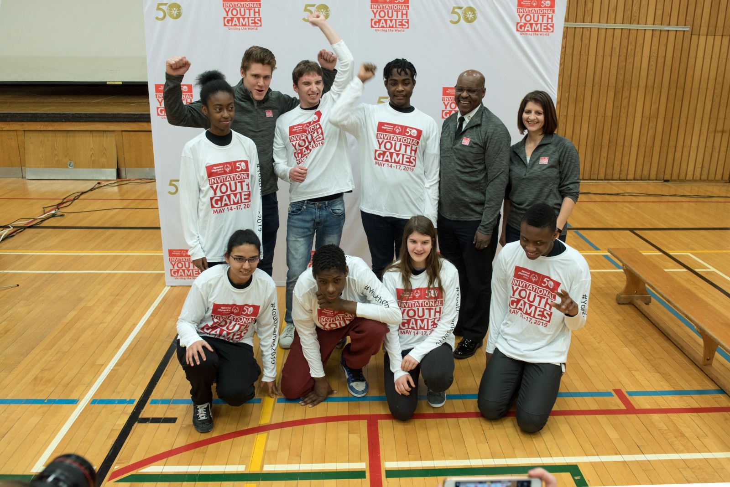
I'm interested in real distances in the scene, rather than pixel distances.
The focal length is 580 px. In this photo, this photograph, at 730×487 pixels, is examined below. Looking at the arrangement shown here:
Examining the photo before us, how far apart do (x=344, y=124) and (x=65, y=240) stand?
4170mm

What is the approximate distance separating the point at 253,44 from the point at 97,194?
4.68 m

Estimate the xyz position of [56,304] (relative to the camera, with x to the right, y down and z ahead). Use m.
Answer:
(-2.54, 0.51, 4.81)

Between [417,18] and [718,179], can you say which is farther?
[718,179]

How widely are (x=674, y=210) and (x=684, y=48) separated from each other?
287 centimetres

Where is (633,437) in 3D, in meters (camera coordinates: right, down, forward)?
(1.49, 1.08, 3.25)

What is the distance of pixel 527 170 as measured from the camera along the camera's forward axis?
12.2 ft

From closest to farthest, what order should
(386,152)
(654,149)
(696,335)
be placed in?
(386,152), (696,335), (654,149)

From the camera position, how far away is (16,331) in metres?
4.35

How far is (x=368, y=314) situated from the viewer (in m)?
3.34

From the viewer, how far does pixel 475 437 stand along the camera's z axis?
3.25m

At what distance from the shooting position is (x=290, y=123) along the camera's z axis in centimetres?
389

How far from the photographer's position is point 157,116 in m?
4.88

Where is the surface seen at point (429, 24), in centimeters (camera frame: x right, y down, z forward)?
(53, -181, 483)

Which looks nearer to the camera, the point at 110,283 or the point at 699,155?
the point at 110,283

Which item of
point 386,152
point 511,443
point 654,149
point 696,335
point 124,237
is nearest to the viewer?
point 511,443

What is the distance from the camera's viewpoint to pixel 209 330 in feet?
11.1

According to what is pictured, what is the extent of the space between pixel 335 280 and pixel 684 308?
2.56 m

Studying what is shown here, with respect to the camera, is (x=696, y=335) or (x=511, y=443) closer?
(x=511, y=443)

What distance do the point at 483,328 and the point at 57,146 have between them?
301 inches

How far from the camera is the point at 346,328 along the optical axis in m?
3.55

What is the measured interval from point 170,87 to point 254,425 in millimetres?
2025

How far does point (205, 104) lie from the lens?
3.36m
